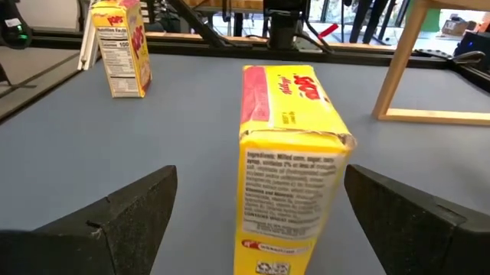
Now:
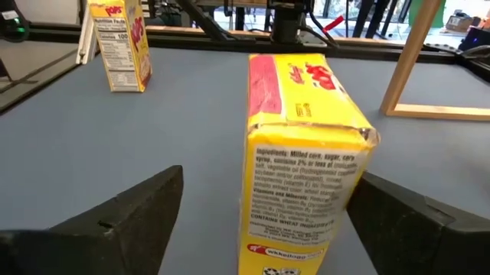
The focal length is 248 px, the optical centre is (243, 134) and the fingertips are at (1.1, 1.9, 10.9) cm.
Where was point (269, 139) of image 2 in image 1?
[257, 143]
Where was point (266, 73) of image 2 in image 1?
[258, 84]
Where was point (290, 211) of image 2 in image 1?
[279, 208]
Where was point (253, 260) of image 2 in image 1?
[247, 255]
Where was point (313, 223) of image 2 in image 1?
[300, 219]
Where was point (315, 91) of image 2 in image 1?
[301, 100]
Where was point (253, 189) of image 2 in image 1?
[245, 188]
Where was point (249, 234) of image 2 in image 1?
[243, 231]
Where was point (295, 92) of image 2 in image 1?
[283, 101]
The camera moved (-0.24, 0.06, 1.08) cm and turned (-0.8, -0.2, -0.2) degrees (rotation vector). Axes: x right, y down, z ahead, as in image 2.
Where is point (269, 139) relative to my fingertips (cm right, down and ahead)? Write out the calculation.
Same point in image 1: (257, 143)
Lens distortion: small
With the camera's turn undone = (257, 143) rotated by (0.8, 0.2, 0.2) degrees = (258, 140)
Parallax in x = 258 - 269 = -11 px
Pixels from centre = 258 - 243 = 15 px
Depth = (focal length * move right - pixels from centre * move ahead) / parallax = (248 * (-0.24) - 15 * 1.08) / (-11) = (-59.52 - 16.2) / (-11) = -75.72 / (-11) = 6.9 cm
Right of the camera = (x - centre x) * depth / focal length = (269 - 243) * 6.9 / 248 = 0.7 cm
Down from the camera = (y - centre y) * depth / focal length = (139 - 134) * 6.9 / 248 = 0.1 cm
From the fingertips = (right, down, depth) - fingertips = (0.7, 0.1, 6.9) - (1.1, 1.9, 10.9) = (-0.4, -1.8, -4.0) cm
Would the fingertips close on that exact spot? no
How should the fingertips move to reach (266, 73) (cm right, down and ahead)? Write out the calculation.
Same point in image 1: (258, 84)
Lens distortion: small
With the camera's turn undone = (258, 84) rotated by (0.8, 0.2, 0.2) degrees = (259, 80)
Parallax in x = 259 - 266 = -7 px, too small to triangulate
Depth ≈ 10.5 cm
Right of the camera = (x - centre x) * depth / focal length = (266 - 243) * 10.5 / 248 = 1.0 cm
Down from the camera = (y - centre y) * depth / focal length = (73 - 134) * 10.5 / 248 = -2.6 cm
From the fingertips = (right, down, depth) - fingertips = (1.0, -2.6, 10.5) - (1.1, 1.9, 10.9) = (-0.1, -4.5, -0.4) cm
Would the fingertips close on that exact spot? no
